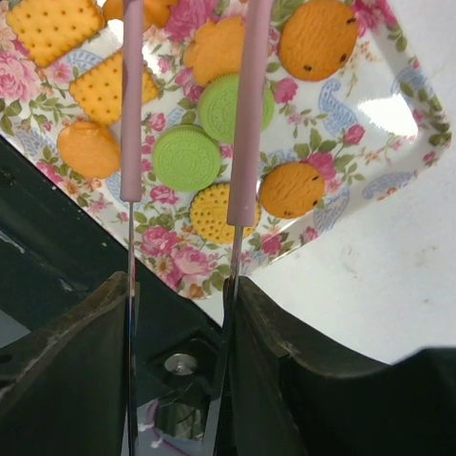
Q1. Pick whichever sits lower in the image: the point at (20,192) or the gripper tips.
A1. The gripper tips.

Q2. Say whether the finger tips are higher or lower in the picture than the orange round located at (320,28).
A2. Lower.

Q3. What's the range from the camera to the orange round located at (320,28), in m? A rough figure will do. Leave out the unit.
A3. 0.22

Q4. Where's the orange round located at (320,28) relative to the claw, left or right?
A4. right

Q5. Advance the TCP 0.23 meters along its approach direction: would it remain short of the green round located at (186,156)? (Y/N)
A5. N.

